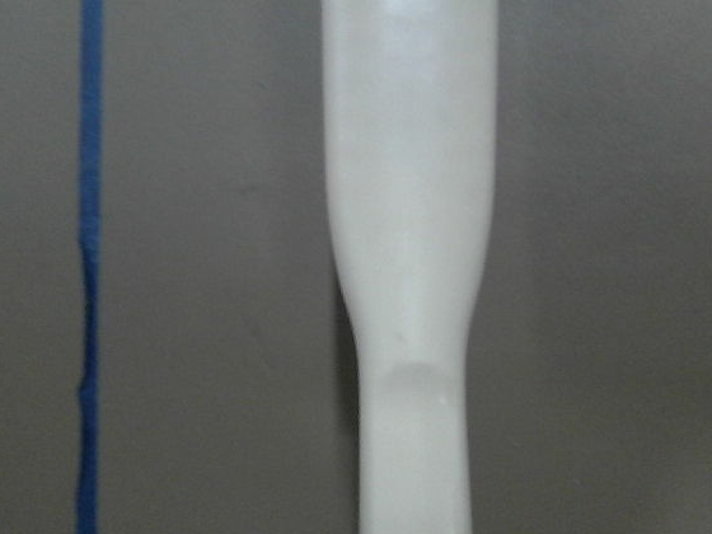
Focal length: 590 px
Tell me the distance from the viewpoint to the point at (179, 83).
24.4 centimetres

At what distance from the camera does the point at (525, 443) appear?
23.4 centimetres

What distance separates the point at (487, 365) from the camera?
23.5 centimetres

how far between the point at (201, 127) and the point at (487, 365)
15.2 centimetres

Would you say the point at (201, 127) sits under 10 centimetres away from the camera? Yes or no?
No

